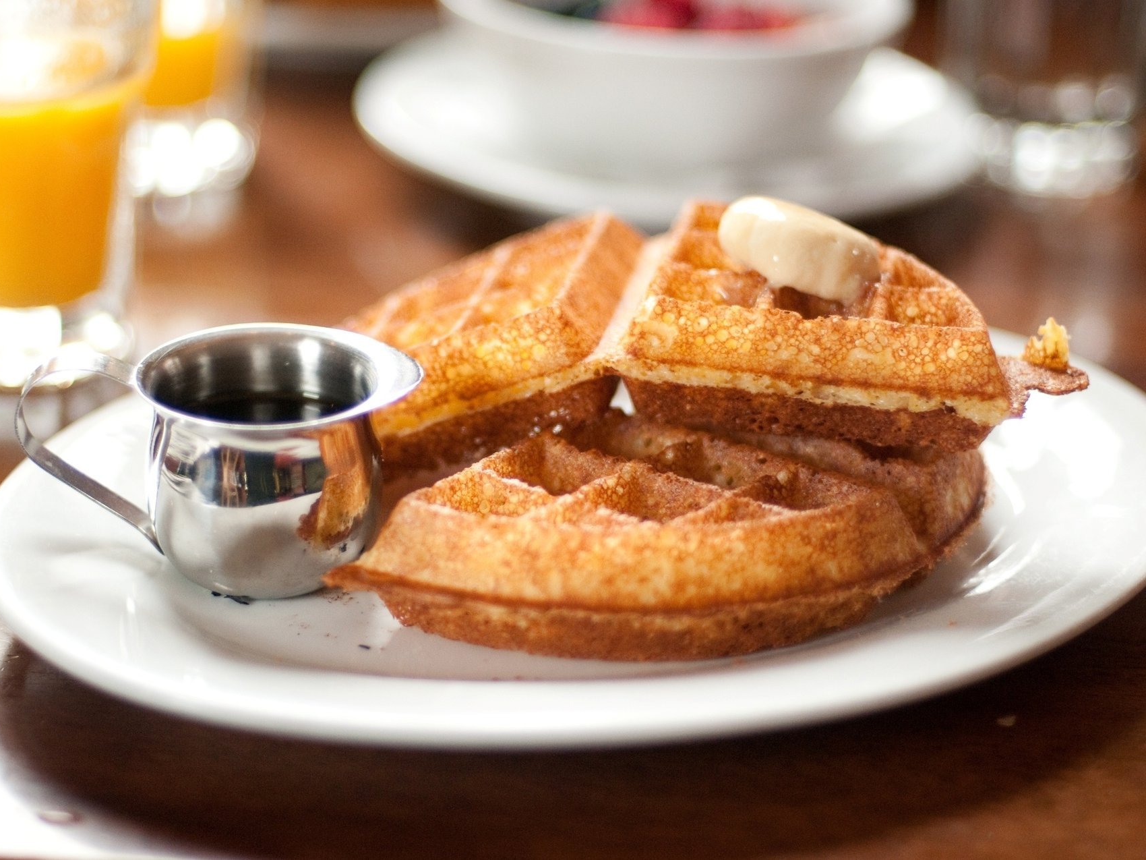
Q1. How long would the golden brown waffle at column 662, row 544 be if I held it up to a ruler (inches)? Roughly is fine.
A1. 5 inches

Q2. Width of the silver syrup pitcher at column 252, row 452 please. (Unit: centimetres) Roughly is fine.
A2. 8 centimetres

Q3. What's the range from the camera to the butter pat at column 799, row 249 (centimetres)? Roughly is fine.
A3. 50 centimetres

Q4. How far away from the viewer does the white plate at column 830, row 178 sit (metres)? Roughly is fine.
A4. 0.74 metres

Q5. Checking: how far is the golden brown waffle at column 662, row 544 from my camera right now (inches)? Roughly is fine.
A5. 18 inches

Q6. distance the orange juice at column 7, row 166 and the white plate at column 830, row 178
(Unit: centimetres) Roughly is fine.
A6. 29 centimetres

